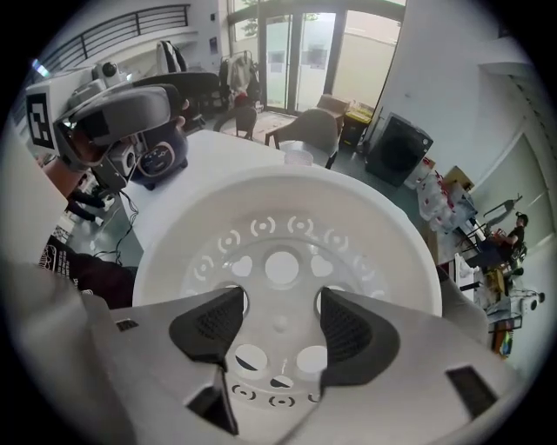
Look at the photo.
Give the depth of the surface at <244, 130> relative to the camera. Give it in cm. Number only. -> 131.8
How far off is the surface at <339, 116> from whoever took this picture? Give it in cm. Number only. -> 181.5
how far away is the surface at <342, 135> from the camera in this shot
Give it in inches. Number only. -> 84.5
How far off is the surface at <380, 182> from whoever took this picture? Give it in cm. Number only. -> 174.9
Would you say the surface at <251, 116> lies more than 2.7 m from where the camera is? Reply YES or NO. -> NO.
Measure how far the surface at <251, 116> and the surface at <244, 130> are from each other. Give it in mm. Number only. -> 185
